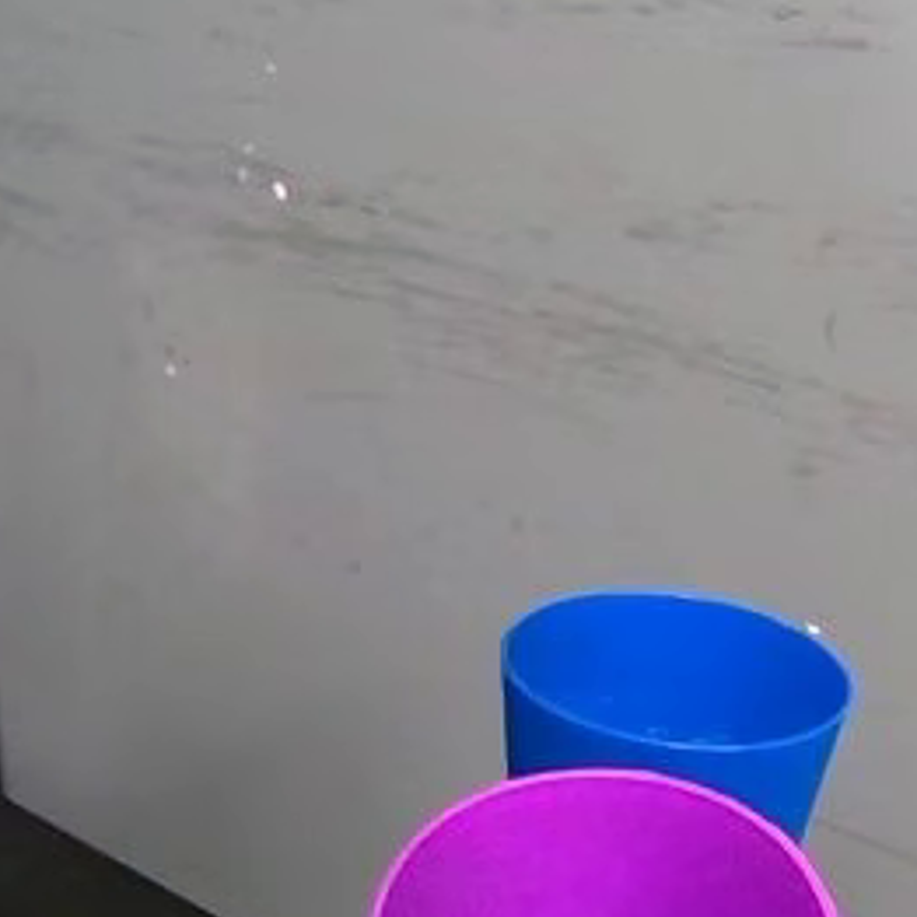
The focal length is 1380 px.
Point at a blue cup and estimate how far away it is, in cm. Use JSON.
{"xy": [715, 694], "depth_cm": 27.9}
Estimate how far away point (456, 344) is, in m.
0.67
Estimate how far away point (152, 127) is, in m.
0.76
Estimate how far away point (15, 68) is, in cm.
81.0
